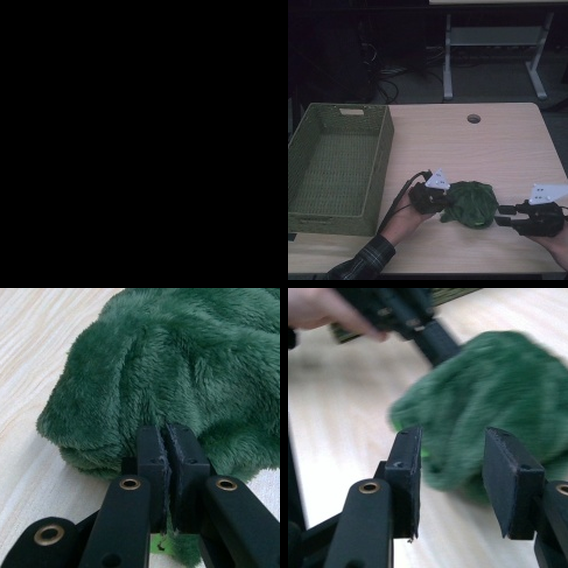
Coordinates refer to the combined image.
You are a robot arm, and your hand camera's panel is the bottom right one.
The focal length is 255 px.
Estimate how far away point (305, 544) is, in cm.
6.2
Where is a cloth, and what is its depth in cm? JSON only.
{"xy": [506, 387], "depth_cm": 15.4}
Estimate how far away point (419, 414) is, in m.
0.167
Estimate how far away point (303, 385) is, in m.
0.316
